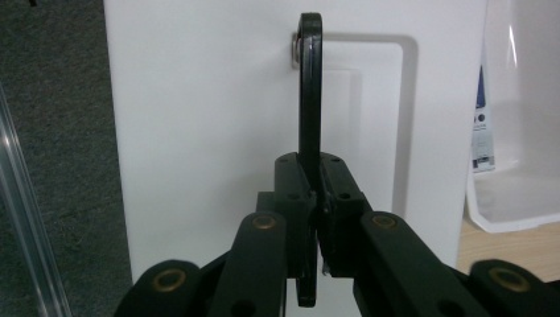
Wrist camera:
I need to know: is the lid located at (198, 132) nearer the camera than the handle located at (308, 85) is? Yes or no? No.
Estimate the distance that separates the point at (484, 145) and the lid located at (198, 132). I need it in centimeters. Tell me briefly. The estimated distance from the lid located at (198, 132) to the point at (484, 145) is 34.1 centimeters.
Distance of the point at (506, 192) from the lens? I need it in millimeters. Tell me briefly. The point at (506, 192) sits 347 millimeters from the camera.
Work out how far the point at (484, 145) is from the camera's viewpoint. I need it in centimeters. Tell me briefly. From the lens, the point at (484, 145) is about 34.2 centimeters away.
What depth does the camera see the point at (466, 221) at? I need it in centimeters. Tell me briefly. The point at (466, 221) has a depth from the camera of 34.3 centimeters.
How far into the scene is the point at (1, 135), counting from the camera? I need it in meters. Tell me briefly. In camera coordinates, the point at (1, 135) has a depth of 0.876 meters.
